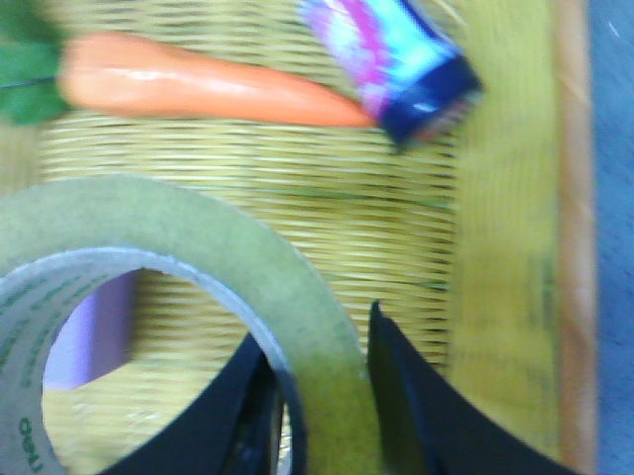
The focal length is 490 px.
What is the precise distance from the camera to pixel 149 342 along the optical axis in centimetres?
25.2

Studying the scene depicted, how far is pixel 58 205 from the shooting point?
0.100 meters

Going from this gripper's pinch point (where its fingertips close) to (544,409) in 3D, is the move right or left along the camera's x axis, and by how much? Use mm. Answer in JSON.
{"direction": "right", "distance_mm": 89}

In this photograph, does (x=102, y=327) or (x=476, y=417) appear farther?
(x=102, y=327)

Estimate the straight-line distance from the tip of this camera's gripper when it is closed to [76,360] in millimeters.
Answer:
126

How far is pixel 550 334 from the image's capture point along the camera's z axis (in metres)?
0.198

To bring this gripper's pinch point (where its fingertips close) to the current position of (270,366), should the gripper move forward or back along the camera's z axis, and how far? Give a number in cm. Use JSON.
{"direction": "back", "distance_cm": 2.2}

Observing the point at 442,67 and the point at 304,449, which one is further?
the point at 442,67

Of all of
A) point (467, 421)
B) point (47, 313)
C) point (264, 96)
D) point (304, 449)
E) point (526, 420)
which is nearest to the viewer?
point (467, 421)

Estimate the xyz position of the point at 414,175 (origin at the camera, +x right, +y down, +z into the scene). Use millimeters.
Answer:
(53, -27, 258)

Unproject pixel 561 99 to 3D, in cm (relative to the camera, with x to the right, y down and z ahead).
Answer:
(10.3, -5.3, 20.4)

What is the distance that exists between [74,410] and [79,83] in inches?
6.35

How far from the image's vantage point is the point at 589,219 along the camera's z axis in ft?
0.614

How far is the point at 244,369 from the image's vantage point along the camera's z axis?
90mm

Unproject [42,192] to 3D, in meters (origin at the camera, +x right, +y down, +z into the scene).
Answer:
(-0.055, -0.007, 0.100)

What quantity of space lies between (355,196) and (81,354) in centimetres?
14.7

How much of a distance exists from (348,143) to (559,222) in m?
0.111

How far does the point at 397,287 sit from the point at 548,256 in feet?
0.244

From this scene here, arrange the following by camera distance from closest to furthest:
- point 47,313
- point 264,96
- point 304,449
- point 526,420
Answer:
1. point 304,449
2. point 47,313
3. point 526,420
4. point 264,96

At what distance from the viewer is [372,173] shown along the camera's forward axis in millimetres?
260

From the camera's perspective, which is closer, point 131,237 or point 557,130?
point 131,237

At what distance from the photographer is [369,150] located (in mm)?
261

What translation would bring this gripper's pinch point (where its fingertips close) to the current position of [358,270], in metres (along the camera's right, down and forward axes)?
(0.020, -0.009, 0.138)

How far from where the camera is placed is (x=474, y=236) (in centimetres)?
24.9

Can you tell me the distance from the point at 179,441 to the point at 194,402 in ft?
0.039

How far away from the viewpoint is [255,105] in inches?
9.41

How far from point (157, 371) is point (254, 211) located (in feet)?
0.316
